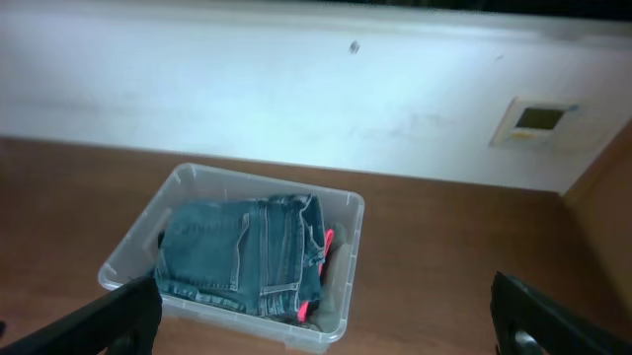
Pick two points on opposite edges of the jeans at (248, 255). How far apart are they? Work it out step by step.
Real size: about 28.3 cm
Endpoints: (159, 255), (323, 255)
Apparent size = 323 - 159 = 164 px
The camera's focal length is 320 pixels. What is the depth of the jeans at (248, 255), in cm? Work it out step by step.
Depth = focal length * real size / apparent size = 320 * 28.3 / 164 = 55.2 cm
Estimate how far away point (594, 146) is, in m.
0.716
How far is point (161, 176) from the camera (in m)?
0.837
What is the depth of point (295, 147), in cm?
83.9
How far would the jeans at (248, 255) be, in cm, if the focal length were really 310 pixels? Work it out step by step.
Depth = focal length * real size / apparent size = 310 * 28.3 / 164 = 53.5 cm
